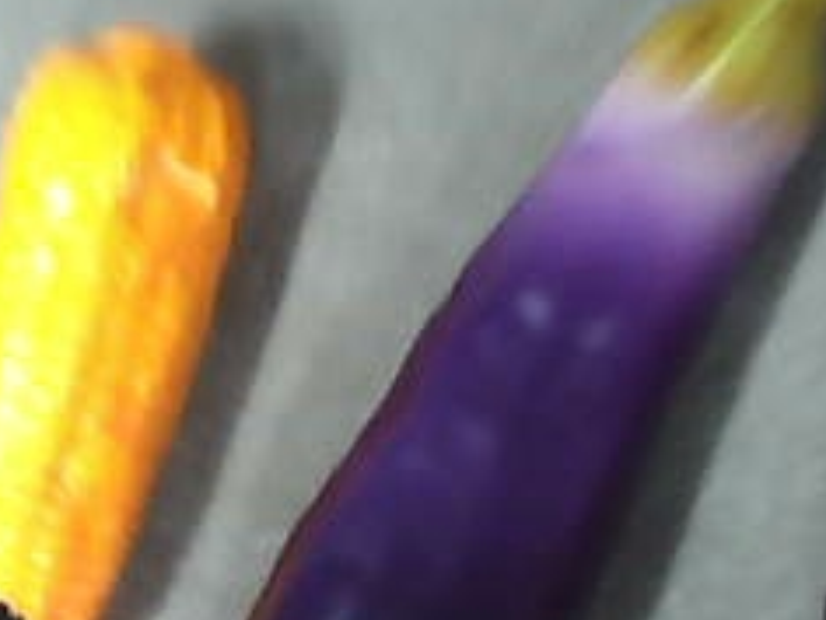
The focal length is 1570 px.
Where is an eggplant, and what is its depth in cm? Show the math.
Pixel: (481, 481)
Edge pixels: (387, 396), (621, 506)
Size in the image = √((621 - 387)² + (506 - 396)²) = 259 px
Real size ≈ 4.2 cm
Distance = focal length · real size / size in the image = 1570 · 4.2 / 259 = 25.5 cm
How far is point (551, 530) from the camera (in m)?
0.249
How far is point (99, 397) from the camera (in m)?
0.293
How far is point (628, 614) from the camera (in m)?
0.276
